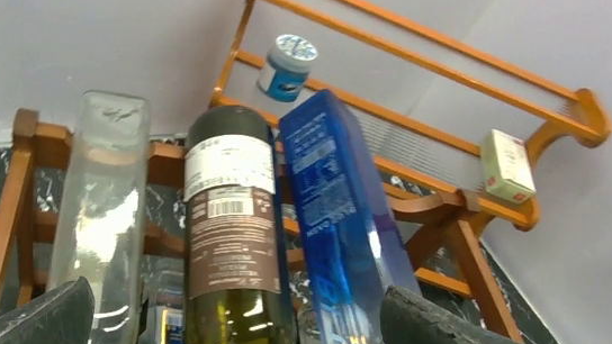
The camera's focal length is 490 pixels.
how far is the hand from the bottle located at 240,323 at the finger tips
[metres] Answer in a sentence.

I estimate 0.149 m.

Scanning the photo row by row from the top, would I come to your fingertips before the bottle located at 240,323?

Yes.

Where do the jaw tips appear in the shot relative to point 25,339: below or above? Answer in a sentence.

The jaw tips appear above point 25,339 in the shot.

